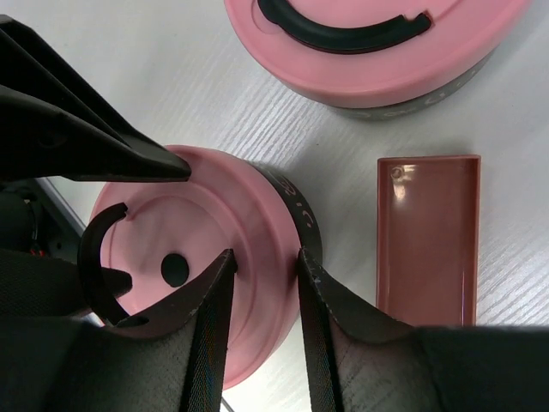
How much distance lies between the surface at (301, 92) and the surface at (113, 160), point to point?
=> 3.1 inches
Compute the depth of the surface at (409, 112) in camera coordinates.
=> 6.5 inches
distance from camera to the surface at (226, 48)?
=> 8.9 inches
Say the depth of the surface at (136, 19).
=> 10.2 inches
Relative to the camera, is the surface at (301, 92) nearer than the surface at (152, 208)? (Y/N)
=> Y
Tell me the distance between the camera and the surface at (113, 160).
=> 4.1 inches
